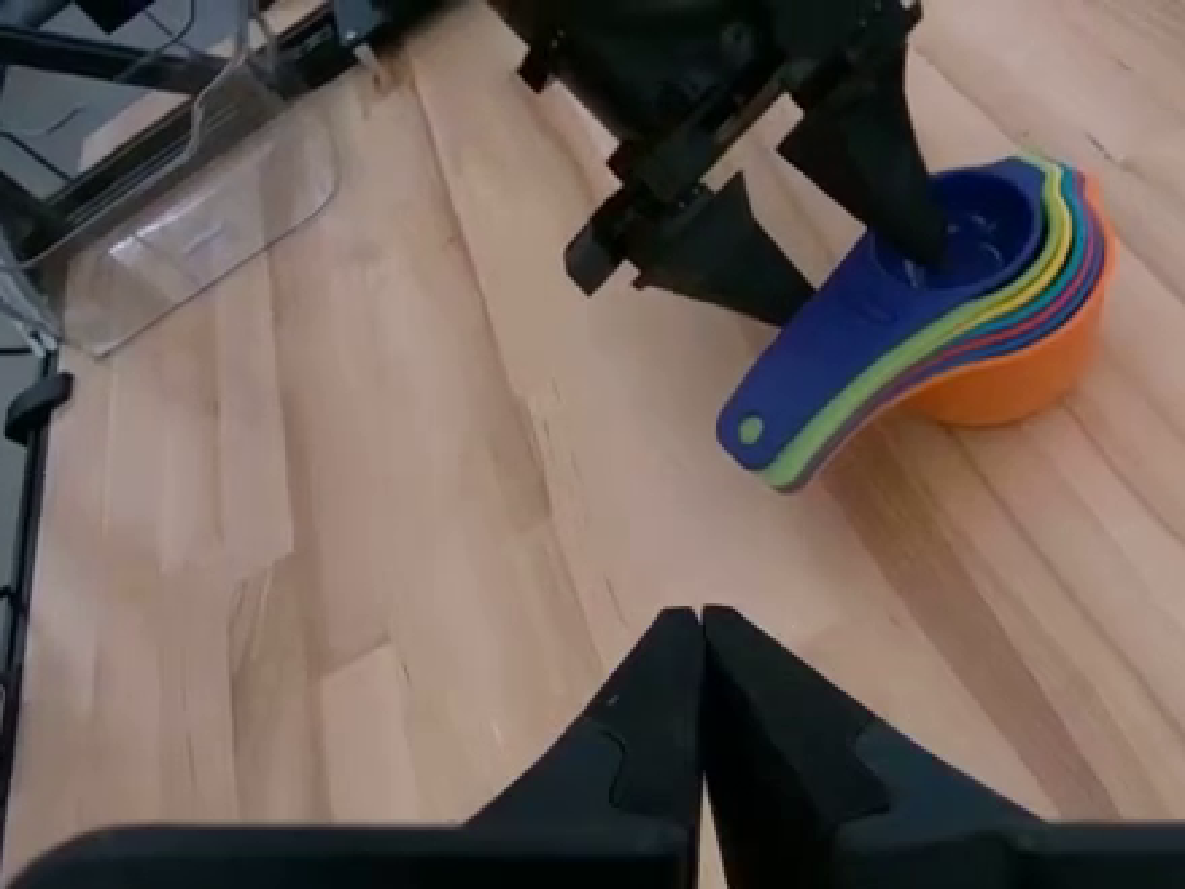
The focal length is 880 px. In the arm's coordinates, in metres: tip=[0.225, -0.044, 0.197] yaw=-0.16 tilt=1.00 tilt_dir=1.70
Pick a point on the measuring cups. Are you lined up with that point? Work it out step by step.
Measuring cups: at (984, 284)
Spot straight below the gripper: (932, 887)
Offset right in the picture: about 0.056 m
Offset up in the picture: about 0.160 m
Picture right, in the arm's axes = (cos(yaw), sin(yaw)) = (cos(-0.16), sin(-0.16)) = (0.987, -0.159)
Picture up, in the arm's axes = (-sin(yaw), cos(yaw)) = (0.159, 0.987)
Move = offset right * picture right + offset up * picture up = 0.056 * (0.987, -0.159) + 0.160 * (0.159, 0.987) = (0.081, 0.149) m
New position = tip + move = (0.225, -0.044) + (0.081, 0.149) = (0.306, 0.105) m
Length of the move = sqrt(0.081^2 + 0.149^2) = 0.170 m
Lined up (within 0.02 m)? 0.170 >= 0.02, so no
